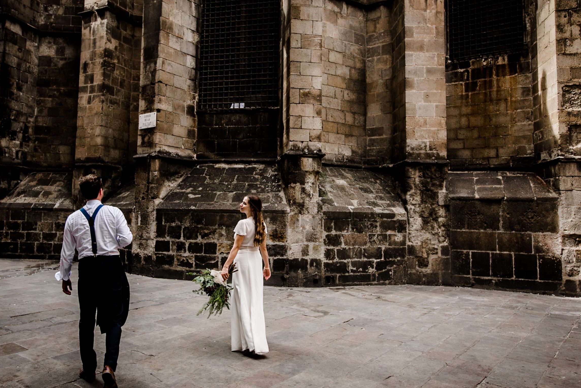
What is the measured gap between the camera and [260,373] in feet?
10.5

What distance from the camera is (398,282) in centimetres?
803

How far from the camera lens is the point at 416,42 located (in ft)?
27.8

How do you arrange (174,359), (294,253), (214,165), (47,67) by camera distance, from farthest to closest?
(47,67) > (214,165) > (294,253) > (174,359)

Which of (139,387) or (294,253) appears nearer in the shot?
(139,387)

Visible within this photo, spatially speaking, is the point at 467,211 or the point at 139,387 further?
the point at 467,211

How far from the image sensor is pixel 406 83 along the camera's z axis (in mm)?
8395

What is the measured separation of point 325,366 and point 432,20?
26.0 feet

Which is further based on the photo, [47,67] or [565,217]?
[47,67]

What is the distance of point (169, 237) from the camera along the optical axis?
7.99 m

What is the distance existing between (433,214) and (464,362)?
4.87 m

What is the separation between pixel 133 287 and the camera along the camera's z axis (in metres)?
6.83

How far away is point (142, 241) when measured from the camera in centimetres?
817

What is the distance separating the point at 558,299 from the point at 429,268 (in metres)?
2.25

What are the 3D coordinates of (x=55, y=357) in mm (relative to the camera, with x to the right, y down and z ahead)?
(-2149, 1491, 3414)

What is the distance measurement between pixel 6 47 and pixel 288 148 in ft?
28.8

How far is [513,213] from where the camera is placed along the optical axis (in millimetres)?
7788

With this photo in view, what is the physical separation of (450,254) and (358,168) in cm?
280

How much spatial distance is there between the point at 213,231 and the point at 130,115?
198 inches

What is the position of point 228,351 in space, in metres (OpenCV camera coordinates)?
(-0.61, 1.56, 3.75)

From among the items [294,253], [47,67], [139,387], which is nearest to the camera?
[139,387]

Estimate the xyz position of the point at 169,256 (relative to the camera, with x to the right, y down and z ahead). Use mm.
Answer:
(-2550, 1311, 7963)

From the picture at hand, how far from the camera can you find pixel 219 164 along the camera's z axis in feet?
29.3
